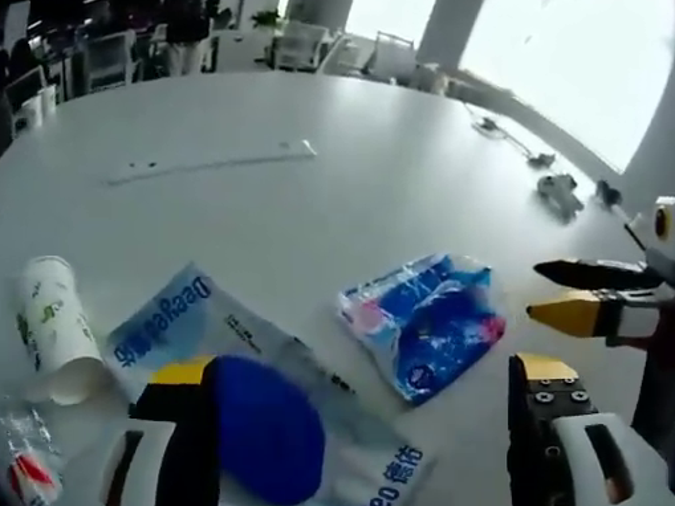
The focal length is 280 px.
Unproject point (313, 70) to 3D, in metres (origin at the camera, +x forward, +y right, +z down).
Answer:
(2.486, -0.278, -1.893)

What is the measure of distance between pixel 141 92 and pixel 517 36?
2553mm

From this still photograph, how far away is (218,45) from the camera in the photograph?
6.616ft

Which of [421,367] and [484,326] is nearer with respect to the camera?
[421,367]

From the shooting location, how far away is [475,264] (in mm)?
253

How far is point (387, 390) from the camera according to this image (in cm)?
18.2

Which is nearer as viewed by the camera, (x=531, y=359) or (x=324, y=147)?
(x=531, y=359)

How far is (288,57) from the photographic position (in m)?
2.445

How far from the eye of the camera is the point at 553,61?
49.38 inches

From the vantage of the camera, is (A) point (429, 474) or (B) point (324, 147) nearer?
(A) point (429, 474)

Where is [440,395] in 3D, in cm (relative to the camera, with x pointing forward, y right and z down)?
(18.4, 7.7, 10.9)

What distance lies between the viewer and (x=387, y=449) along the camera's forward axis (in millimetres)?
143

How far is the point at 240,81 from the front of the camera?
24.94 inches

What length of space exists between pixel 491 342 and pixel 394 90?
3.143 ft

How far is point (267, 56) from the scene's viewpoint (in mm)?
2432

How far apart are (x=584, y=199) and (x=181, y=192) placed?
1107 millimetres

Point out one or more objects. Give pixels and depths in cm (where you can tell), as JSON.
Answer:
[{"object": "paper cup", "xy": [57, 327]}, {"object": "blue flower-print tissue pack", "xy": [427, 321], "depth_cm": 20.5}, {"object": "white table", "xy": [342, 203], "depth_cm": 32.4}, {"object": "small red-marked wrapper", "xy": [29, 481]}, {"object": "long white strip", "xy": [215, 160], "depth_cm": 33.5}]

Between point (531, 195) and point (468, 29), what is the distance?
2.424m
